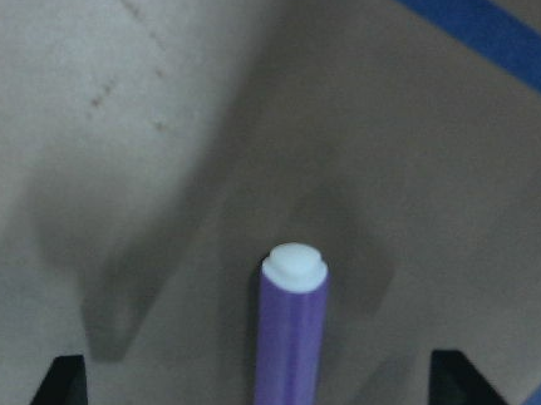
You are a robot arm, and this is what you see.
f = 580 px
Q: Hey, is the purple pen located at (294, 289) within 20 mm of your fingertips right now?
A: nope
